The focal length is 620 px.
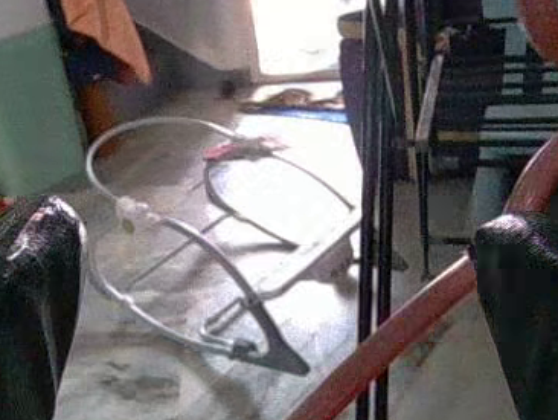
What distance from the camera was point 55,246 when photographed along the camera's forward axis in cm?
8.6

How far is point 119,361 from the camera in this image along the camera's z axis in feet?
4.132

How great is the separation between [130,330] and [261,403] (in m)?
0.378

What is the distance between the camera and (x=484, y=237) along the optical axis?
10.5 cm

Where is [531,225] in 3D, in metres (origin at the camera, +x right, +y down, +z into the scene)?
(0.038, 0.002, 0.097)

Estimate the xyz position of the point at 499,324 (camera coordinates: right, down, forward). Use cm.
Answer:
(3.4, 1.8, 9.9)

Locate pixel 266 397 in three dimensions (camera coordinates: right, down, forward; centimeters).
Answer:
(-2.5, 34.3, 113.4)

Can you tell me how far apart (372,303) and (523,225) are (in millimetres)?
706

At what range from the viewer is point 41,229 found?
0.087 meters

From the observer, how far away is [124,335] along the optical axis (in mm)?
1332

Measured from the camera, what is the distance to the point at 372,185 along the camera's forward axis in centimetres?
80.0

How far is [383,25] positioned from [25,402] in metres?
0.755

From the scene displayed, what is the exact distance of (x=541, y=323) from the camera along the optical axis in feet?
0.276

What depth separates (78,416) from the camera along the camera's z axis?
44.62 inches

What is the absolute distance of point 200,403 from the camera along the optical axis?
44.61 inches
